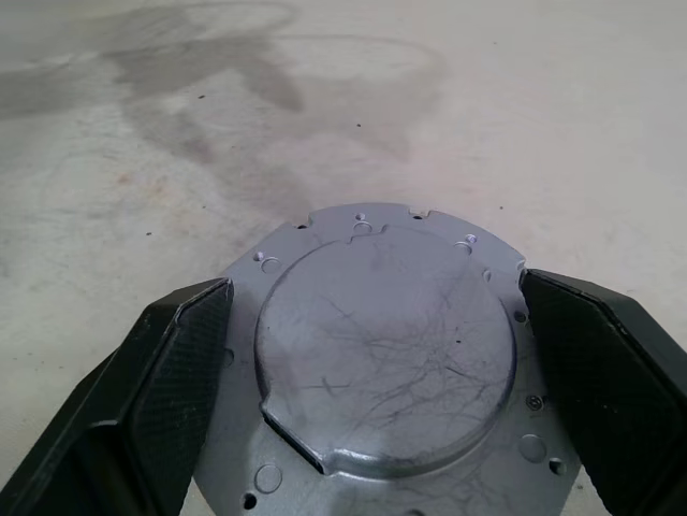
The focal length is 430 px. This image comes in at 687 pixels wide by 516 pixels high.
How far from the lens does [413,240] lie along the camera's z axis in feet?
0.351

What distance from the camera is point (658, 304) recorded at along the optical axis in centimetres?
13.7

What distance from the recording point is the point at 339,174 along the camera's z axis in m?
0.192

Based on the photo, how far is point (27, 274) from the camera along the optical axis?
17.1 cm

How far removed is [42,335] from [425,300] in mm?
141

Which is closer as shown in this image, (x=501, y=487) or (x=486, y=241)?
(x=501, y=487)

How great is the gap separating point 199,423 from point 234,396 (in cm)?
1.0

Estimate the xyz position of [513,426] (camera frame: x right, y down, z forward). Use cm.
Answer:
(3.3, 3.2, 8.0)

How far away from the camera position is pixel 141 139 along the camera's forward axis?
22.2cm

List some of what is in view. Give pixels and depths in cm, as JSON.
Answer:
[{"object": "lid", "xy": [386, 344], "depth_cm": 9.0}]

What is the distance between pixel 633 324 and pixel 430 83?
0.199 meters

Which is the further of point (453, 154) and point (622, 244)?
point (453, 154)

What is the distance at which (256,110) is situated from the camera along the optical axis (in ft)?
0.754

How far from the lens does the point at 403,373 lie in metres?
0.086

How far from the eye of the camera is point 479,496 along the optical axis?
0.074 meters

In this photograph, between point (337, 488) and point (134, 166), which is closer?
point (337, 488)

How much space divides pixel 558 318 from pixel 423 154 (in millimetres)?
127

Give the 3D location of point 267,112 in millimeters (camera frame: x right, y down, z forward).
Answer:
(-38, -78, 227)
